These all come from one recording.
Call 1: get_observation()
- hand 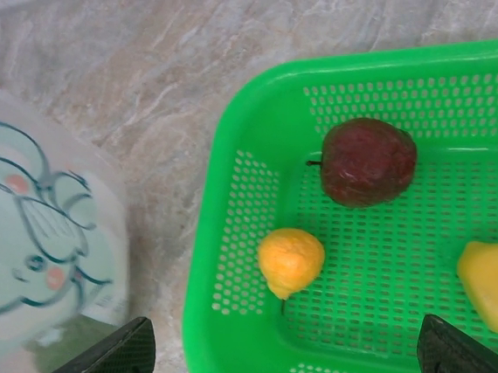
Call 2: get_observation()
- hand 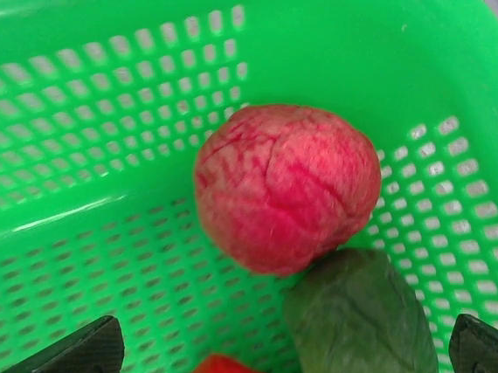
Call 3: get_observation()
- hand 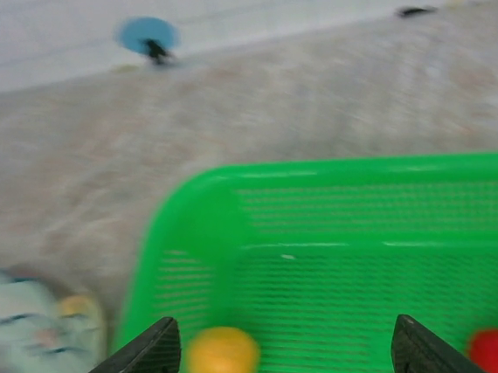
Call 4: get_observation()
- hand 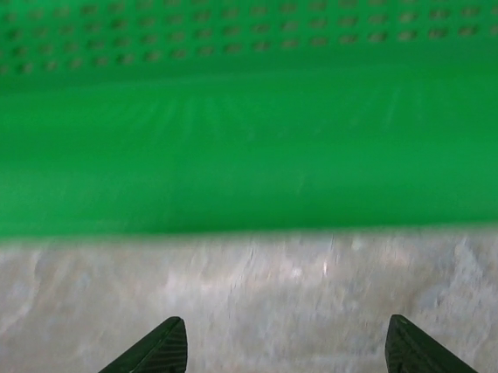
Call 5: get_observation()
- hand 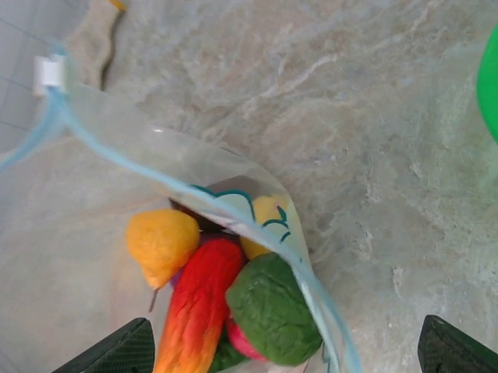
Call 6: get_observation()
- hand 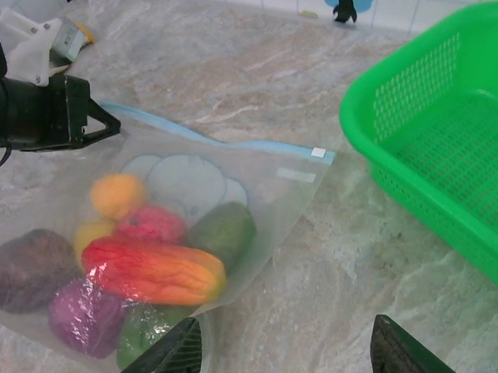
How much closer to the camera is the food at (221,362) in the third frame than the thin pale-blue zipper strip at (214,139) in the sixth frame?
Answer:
18.2cm
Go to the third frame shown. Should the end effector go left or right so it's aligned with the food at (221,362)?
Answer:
left
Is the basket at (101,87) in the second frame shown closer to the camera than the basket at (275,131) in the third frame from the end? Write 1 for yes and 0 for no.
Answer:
1
